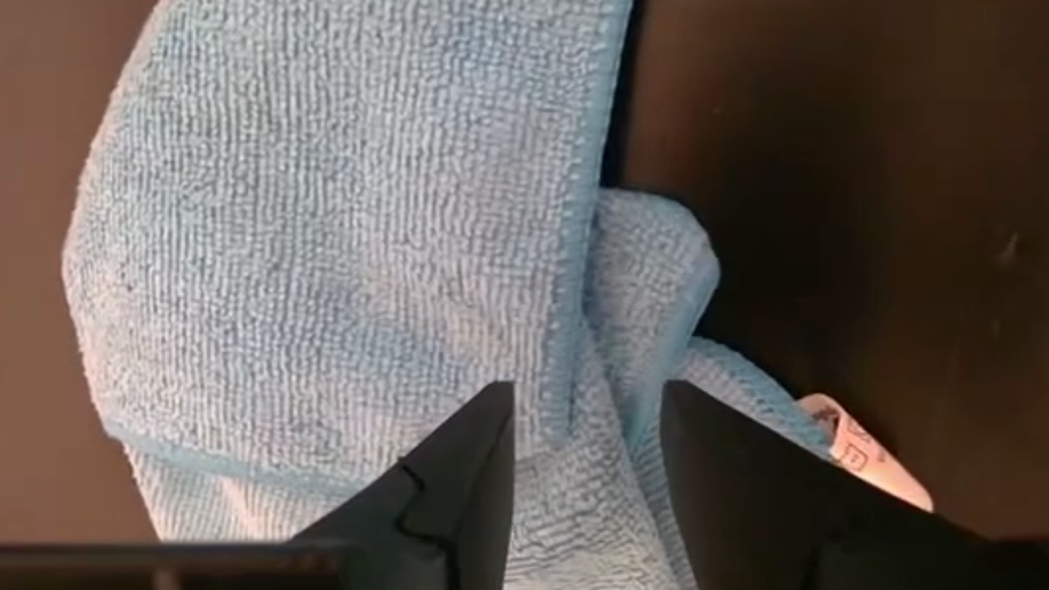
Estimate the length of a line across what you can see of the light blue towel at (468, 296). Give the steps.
Actual size ~ 13.6 cm
Edge pixels: (69, 296), (707, 296)
Size in pixels = 707 - 69 = 638 px
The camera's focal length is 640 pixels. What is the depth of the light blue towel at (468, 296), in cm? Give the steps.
Depth = focal length * actual size / size in pixels = 640 * 13.6 / 638 = 13.6 cm
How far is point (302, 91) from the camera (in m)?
0.121
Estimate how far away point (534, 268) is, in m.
0.117
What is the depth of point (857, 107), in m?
0.106
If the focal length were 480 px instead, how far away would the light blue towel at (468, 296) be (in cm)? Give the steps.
Depth = focal length * actual size / size in pixels = 480 * 13.6 / 638 = 10.2 cm
